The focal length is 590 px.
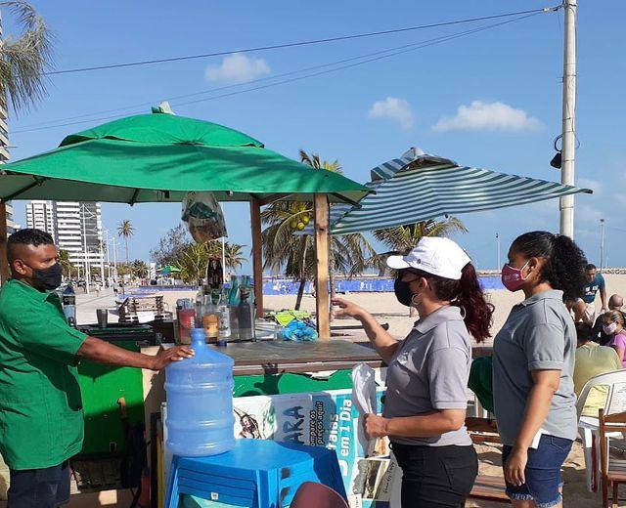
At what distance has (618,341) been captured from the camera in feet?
21.5

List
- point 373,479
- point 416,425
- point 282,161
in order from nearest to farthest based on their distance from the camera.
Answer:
point 416,425
point 373,479
point 282,161

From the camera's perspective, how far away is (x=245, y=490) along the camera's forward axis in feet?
8.77

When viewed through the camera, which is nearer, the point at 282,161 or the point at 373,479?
the point at 373,479

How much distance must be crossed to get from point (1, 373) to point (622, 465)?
4163mm

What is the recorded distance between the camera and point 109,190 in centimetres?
649

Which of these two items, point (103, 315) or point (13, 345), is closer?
point (13, 345)

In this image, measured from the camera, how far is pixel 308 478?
9.34 ft

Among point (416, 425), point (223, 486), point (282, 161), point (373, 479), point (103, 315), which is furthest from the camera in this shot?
point (103, 315)

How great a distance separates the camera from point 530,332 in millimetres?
2623

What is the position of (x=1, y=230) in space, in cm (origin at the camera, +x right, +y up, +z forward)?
(-288, 22, 547)

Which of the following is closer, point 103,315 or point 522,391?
point 522,391

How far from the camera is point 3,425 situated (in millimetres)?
2990

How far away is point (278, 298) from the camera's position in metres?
42.2

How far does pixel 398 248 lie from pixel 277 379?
24.0 metres

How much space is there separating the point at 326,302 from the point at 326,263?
0.30m

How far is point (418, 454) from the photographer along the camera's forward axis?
2389 millimetres

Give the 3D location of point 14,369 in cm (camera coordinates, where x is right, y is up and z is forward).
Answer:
(-150, -58, 296)

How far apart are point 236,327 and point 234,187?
1.22 metres

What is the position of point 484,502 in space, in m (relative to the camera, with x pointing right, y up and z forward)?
(1.39, -2.01, 4.79)

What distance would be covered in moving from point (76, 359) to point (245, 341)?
1751 mm

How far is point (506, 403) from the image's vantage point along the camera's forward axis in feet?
8.98

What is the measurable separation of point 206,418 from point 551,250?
199 cm
